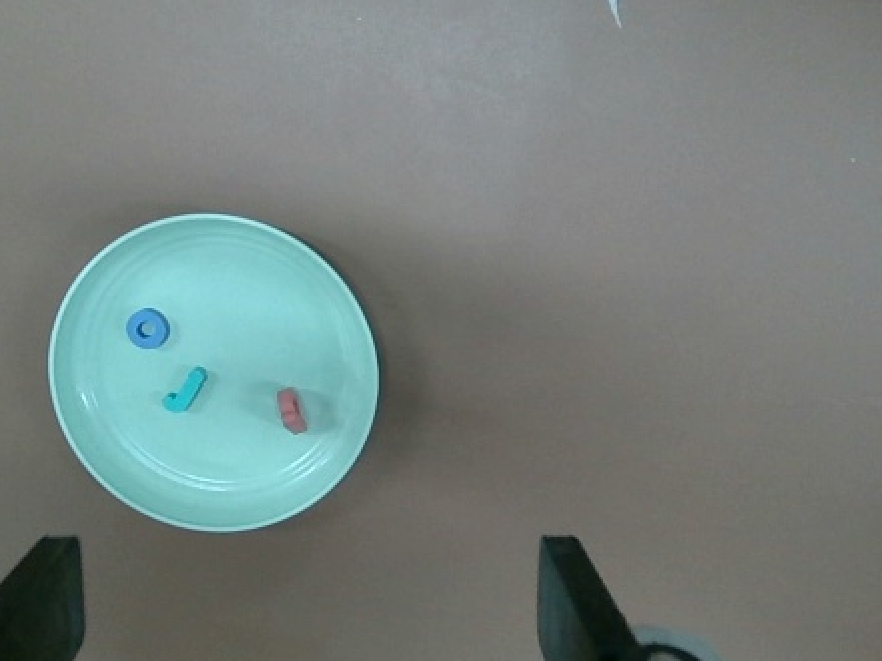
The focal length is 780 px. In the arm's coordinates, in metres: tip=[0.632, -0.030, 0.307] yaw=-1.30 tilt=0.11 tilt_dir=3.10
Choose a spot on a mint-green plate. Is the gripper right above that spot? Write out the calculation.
Mint-green plate: pixel (264, 316)
Where the gripper would land: (362, 261)
Error right in the image ≈ -0.061 m
Error up in the image ≈ -0.032 m
Image right, in the arm's axes = (cos(yaw), sin(yaw)) = (cos(-1.30), sin(-1.30)) = (0.267, -0.964)
Image up, in the arm's axes = (-sin(yaw), cos(yaw)) = (0.964, 0.267)
Move = error right · image right + error up · image up = -0.061 · (0.267, -0.964) + (-0.032) · (0.964, 0.267) = (-0.047, 0.050) m
New position = tip + move = (0.632, -0.030) + (-0.047, 0.050) = (0.585, 0.020) m
Distance to move = √((-0.047)² + 0.050²) = 0.069 m
Lined up (within 0.02 m)? 0.069 ≥ 0.02, so no
